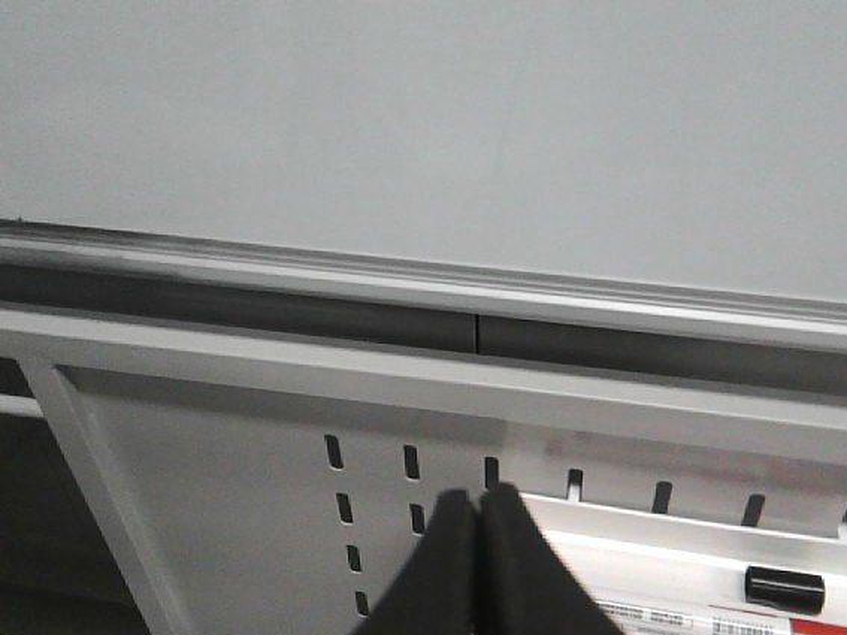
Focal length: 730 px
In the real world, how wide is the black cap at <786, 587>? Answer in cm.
1.7

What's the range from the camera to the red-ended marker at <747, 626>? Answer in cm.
31.1

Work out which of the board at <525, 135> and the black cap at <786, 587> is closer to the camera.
board

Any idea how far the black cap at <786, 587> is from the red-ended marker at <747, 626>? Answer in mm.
28

